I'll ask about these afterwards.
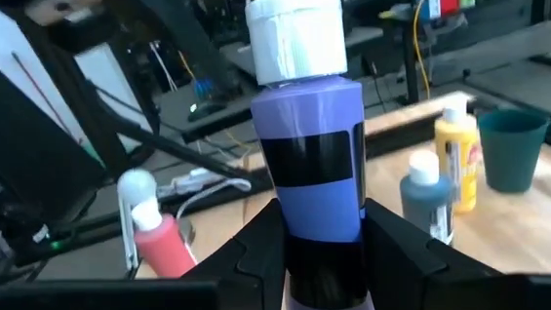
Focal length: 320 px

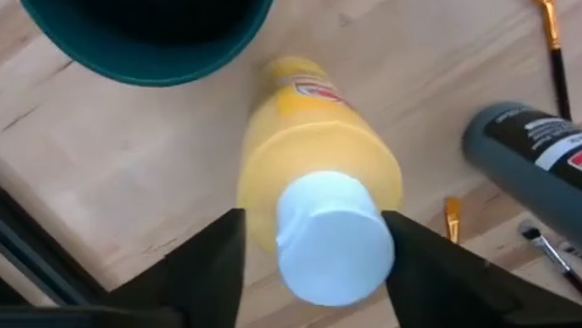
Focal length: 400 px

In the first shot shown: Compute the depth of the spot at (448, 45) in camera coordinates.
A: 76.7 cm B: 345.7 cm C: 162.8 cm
B
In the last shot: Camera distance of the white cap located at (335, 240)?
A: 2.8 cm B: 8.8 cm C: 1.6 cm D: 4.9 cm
B
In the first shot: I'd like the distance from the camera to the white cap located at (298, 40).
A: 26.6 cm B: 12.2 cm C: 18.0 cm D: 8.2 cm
D
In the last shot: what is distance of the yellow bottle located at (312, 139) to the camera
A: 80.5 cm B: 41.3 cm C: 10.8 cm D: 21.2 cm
C
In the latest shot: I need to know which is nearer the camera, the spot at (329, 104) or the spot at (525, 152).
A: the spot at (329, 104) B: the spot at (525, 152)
A
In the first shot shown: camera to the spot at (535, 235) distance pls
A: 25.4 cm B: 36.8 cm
B
